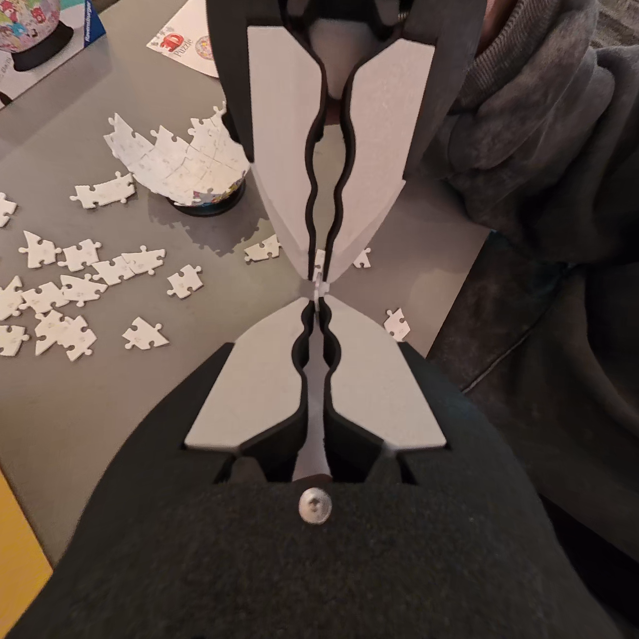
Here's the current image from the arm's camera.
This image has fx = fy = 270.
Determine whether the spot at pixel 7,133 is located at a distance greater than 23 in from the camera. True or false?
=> false
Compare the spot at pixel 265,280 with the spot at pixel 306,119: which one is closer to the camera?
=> the spot at pixel 306,119
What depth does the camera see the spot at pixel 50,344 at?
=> ~9.8 in
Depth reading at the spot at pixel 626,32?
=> ~65.5 in
